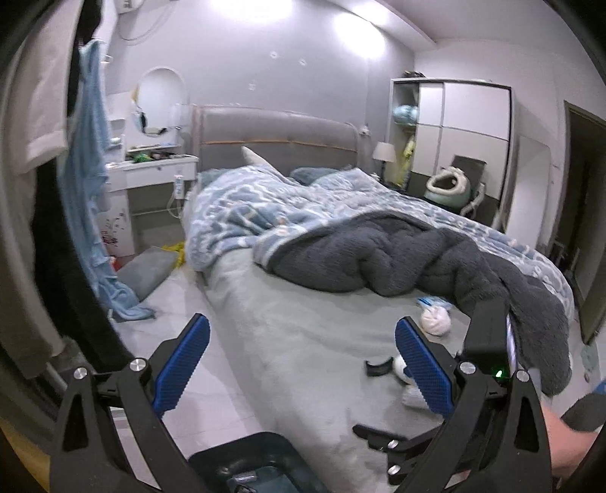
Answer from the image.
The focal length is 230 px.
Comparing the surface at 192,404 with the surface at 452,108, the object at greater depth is the surface at 452,108.
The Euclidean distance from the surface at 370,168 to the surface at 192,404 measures 2.56 m.
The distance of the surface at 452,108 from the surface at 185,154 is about 2.48 m.
